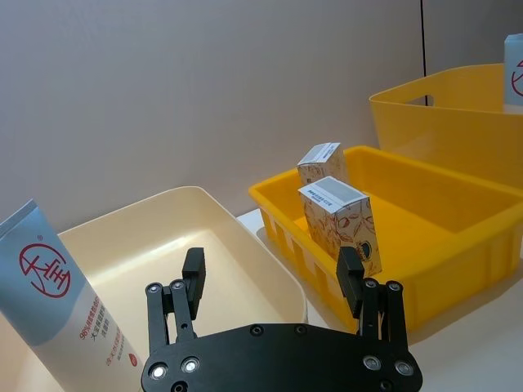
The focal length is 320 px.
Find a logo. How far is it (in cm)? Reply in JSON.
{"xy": [42, 265], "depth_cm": 19.9}
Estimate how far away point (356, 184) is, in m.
0.468
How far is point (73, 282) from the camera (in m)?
0.216
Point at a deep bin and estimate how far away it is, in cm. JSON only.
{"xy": [449, 226], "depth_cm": 33.8}
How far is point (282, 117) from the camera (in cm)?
49.1
